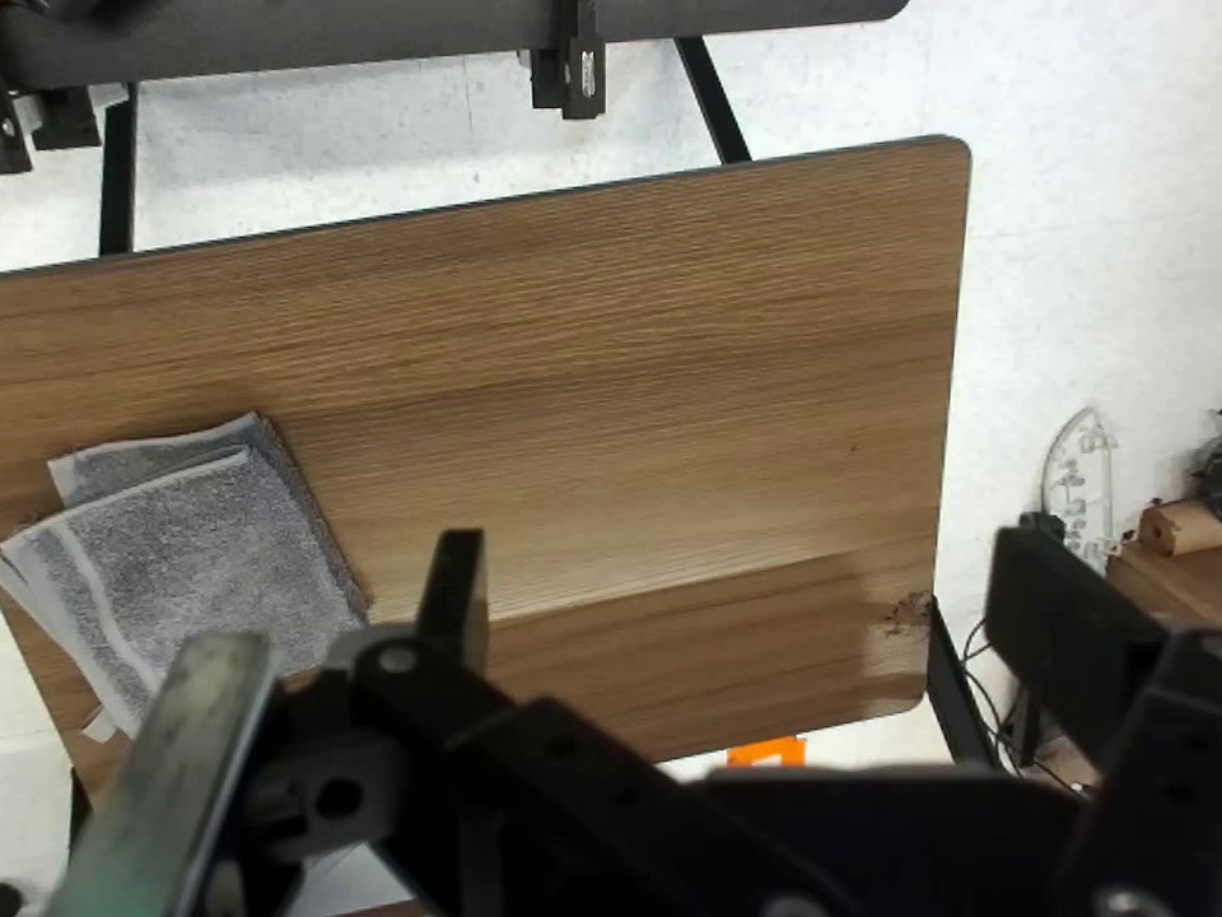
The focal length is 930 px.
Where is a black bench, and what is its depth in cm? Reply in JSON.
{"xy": [304, 45], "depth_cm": 43.3}
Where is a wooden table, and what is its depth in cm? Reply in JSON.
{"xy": [635, 383], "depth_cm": 57.0}
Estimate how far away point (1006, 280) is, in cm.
127.1
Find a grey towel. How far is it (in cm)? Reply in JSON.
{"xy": [190, 549], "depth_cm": 53.9}
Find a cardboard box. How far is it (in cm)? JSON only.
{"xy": [1195, 578], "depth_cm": 135.5}
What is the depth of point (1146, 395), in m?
1.39
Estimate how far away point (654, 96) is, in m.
1.10
